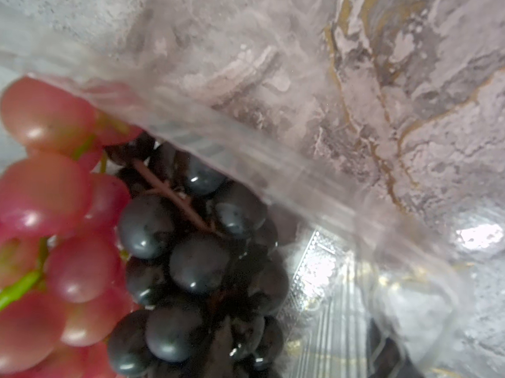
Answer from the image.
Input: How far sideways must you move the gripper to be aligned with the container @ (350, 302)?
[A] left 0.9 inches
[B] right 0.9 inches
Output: [B] right 0.9 inches
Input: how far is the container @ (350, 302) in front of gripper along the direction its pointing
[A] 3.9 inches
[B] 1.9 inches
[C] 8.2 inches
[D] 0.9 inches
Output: [D] 0.9 inches
